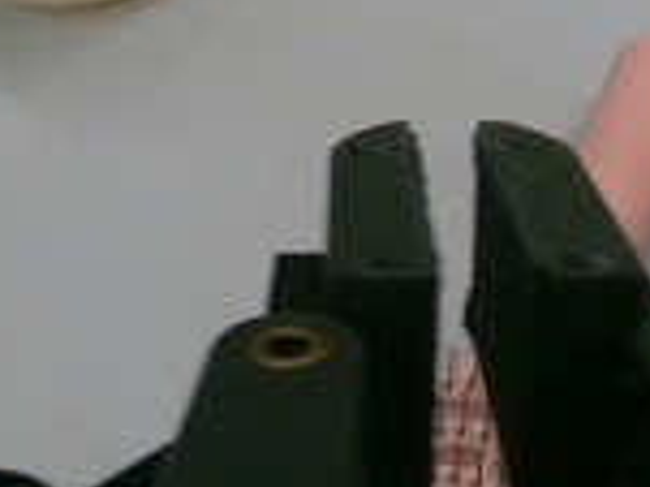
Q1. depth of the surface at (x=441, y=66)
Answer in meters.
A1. 0.275 m

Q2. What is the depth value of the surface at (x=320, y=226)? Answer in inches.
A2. 9.7 in

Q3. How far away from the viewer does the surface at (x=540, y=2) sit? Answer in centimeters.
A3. 28.7 cm

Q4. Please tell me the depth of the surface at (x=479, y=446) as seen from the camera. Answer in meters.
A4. 0.201 m

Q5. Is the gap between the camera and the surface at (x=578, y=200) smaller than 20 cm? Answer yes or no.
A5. yes

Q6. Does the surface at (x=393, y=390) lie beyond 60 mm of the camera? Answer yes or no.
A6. yes

